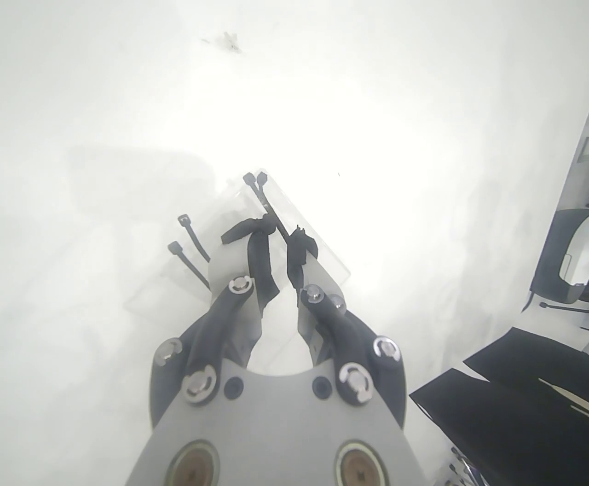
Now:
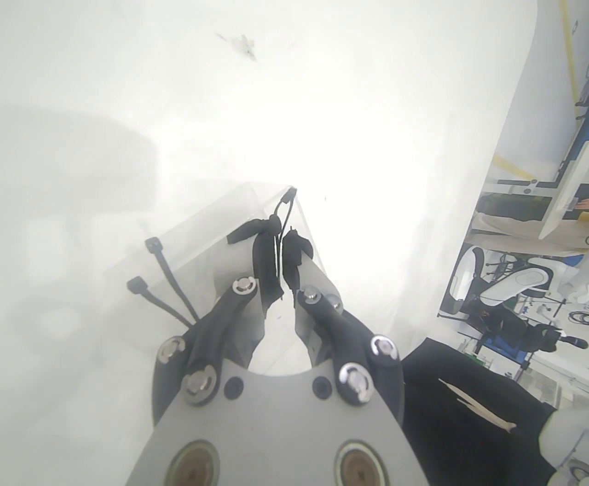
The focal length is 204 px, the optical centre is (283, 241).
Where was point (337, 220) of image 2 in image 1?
[357, 196]
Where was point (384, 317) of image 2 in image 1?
[439, 302]
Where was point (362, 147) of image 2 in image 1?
[377, 110]
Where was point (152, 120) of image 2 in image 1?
[160, 130]
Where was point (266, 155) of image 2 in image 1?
[265, 141]
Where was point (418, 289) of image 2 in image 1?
[489, 268]
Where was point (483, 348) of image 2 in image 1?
out of view
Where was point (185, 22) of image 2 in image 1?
[172, 38]
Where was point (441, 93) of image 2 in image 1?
[485, 19]
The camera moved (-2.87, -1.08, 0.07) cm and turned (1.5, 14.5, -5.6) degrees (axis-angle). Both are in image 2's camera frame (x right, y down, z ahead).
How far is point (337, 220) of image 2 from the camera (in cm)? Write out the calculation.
Match in image 1: (357, 196)
Lens distortion: small
With the camera's turn undone = (357, 196) rotated by (-1.5, -14.5, 5.6) degrees = (306, 209)
Parallax in x = 306 - 337 = -31 px
Pixels from centre = 306 - 283 = 23 px
Depth = (focal length * move right - pixels from centre * move ahead) / parallax = (204 * (-2.87) - 23 * 0.07) / (-31) = (-585.48 - 1.61) / (-31) = -587.09 / (-31) = 18.9 cm
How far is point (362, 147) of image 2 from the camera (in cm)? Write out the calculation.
Match in image 1: (377, 110)
Lens distortion: small
With the camera's turn undone = (377, 110) rotated by (-1.5, -14.5, 5.6) degrees = (330, 134)
Parallax in x = 330 - 362 = -32 px
Pixels from centre = 330 - 283 = 47 px
Depth = (focal length * move right - pixels from centre * move ahead) / parallax = (204 * (-2.87) - 47 * 0.07) / (-32) = (-585.48 - 3.29) / (-32) = -588.77 / (-32) = 18.4 cm
